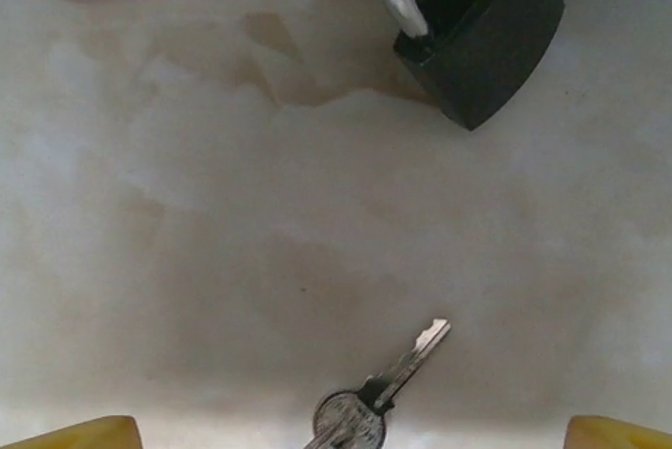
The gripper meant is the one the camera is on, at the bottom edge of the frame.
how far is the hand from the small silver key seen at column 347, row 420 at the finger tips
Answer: About 3.1 cm.
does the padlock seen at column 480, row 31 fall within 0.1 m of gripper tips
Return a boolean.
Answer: true
